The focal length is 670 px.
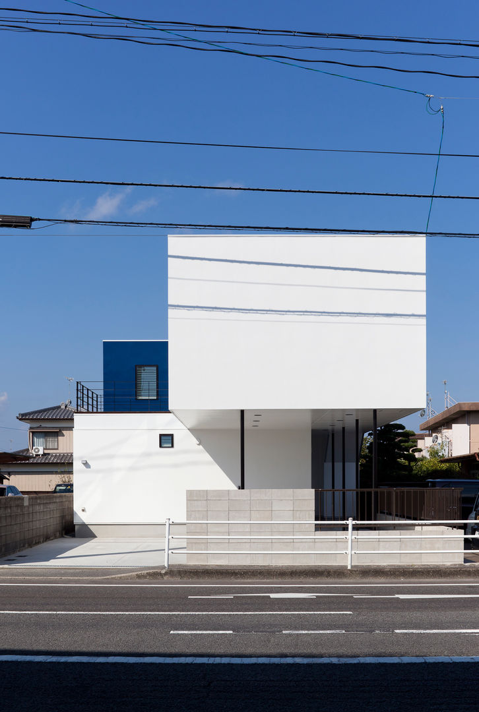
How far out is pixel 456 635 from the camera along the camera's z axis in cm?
748

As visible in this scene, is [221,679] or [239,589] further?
[239,589]

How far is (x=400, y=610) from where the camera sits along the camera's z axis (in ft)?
29.4

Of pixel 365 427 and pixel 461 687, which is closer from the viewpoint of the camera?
pixel 461 687

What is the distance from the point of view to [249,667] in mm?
6203

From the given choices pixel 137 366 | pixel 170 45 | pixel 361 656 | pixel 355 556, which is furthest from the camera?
pixel 137 366

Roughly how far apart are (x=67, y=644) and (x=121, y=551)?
972cm

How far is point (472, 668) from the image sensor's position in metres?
6.19

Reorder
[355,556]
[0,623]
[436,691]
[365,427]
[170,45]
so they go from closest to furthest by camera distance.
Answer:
[436,691] → [0,623] → [170,45] → [355,556] → [365,427]

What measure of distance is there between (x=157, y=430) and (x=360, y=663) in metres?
15.1

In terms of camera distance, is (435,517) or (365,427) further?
(365,427)

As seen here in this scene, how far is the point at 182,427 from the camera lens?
2092cm

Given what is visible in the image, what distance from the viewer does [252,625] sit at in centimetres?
803

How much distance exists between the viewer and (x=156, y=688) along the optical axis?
5574 mm

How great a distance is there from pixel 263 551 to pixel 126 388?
49.5 feet

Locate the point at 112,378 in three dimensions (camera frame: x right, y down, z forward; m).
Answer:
(-5.14, 0.89, 27.27)

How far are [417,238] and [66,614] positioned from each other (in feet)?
33.9

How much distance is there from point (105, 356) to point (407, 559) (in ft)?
55.8

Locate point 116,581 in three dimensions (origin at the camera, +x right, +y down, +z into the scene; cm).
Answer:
(-219, 401, 1198)

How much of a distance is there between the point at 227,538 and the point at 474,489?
28.2ft

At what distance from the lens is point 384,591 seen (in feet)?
35.4

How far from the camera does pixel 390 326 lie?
48.2ft

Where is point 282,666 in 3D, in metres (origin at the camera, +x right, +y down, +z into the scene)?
(0.40, 2.88, 6.25)
